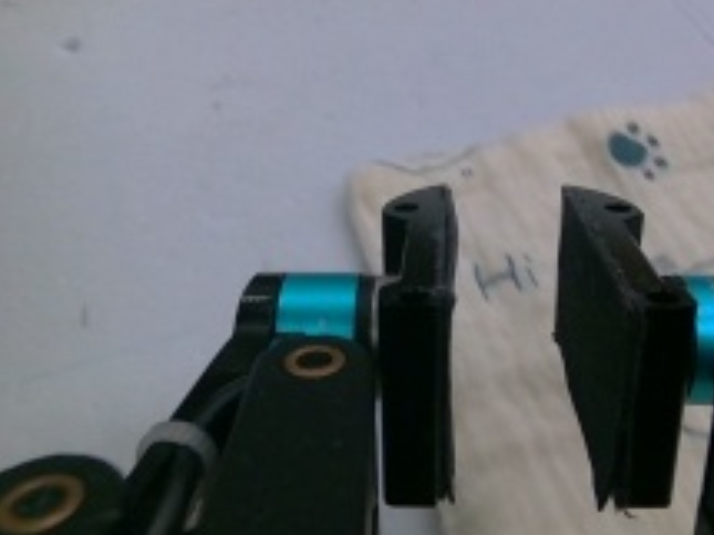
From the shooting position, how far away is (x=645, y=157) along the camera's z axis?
0.183 metres

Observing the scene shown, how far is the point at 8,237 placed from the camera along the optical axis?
18.8 centimetres

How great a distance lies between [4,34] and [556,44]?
17.2 cm

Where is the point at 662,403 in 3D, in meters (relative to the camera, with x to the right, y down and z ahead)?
(0.033, 0.015, 0.075)

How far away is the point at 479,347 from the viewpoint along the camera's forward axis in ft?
0.521

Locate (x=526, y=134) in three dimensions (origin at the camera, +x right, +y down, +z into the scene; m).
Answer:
(0.046, -0.036, 0.191)

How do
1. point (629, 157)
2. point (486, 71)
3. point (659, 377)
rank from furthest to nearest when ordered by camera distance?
point (486, 71) → point (629, 157) → point (659, 377)

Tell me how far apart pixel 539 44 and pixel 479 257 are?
0.080 metres

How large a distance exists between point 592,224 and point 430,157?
0.331ft

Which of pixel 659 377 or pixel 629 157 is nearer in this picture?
pixel 659 377

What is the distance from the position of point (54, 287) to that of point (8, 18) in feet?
0.366

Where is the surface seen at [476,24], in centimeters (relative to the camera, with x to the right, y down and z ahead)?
(3.7, -7.6, 21.8)

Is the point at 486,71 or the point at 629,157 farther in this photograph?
the point at 486,71

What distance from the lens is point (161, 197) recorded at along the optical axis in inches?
7.51

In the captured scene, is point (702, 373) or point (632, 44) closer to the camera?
point (702, 373)

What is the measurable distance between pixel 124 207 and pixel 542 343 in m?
0.110

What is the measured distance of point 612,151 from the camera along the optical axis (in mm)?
185

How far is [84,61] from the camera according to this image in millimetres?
223

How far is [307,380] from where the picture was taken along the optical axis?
0.226ft

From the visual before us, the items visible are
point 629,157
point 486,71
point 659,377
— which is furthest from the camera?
point 486,71

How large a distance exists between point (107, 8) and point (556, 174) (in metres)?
0.155

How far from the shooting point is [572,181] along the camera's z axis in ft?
0.594

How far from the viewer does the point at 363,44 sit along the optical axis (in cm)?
21.7
